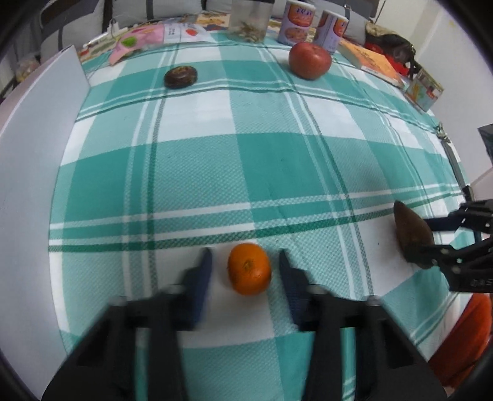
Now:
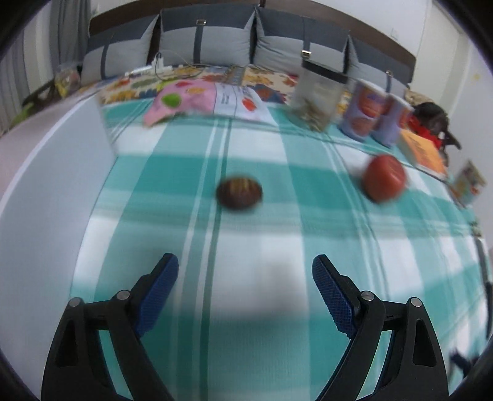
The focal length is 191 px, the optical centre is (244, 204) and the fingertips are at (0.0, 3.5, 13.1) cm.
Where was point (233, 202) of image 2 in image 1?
[175, 80]
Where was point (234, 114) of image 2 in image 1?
[179, 40]
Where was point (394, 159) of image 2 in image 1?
[316, 45]
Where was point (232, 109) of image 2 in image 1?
[178, 37]
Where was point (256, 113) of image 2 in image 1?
[198, 36]
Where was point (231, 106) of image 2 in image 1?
[177, 35]
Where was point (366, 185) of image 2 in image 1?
[293, 67]
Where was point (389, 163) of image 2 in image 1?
[309, 46]
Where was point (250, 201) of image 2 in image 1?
[187, 77]
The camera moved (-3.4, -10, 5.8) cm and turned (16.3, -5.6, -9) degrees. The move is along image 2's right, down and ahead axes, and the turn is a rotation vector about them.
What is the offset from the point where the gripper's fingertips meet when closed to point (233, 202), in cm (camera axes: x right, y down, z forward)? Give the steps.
In image 1: (175, 80)
Lens distortion: too large to triangulate
Depth by eye: about 17.2 cm
Right of the camera = (x - centre x) * depth / focal length = (233 - 244) * 17.2 / 191 = -1.0 cm
Down from the camera = (y - centre y) * depth / focal length = (202 - 204) * 17.2 / 191 = -0.2 cm
From the fingertips = (right, down, depth) - fingertips = (-1.0, -0.2, 17.2) - (0.0, 3.5, 13.1) = (-1.0, -3.7, 4.1) cm
If I closed now, would that point be between the fingertips? no
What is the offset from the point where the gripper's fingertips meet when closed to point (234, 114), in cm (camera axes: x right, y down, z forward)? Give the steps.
In image 1: (179, 40)
Lens distortion: too large to triangulate
Depth by eye: about 27.7 cm
Right of the camera: about -1.6 cm
Down from the camera: about -14.1 cm
From the fingertips = (right, down, depth) - fingertips = (-1.6, -14.1, 27.7) - (0.0, 3.5, 13.1) = (-1.6, -17.6, 14.6) cm
If I closed now, would that point be between the fingertips? no
